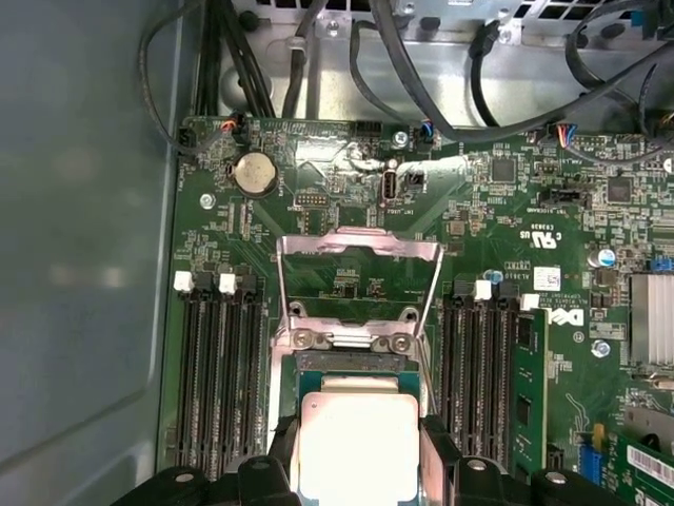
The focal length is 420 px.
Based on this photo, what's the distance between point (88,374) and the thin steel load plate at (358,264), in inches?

4.7 in.

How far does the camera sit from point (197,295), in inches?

7.6 in.

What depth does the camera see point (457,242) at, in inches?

8.1 in.

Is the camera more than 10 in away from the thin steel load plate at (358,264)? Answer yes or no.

No.

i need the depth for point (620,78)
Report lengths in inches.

7.5 in.

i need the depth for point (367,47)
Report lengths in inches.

8.9 in.

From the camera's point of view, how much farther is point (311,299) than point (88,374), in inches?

2.3 in.

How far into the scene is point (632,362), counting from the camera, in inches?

7.9 in.

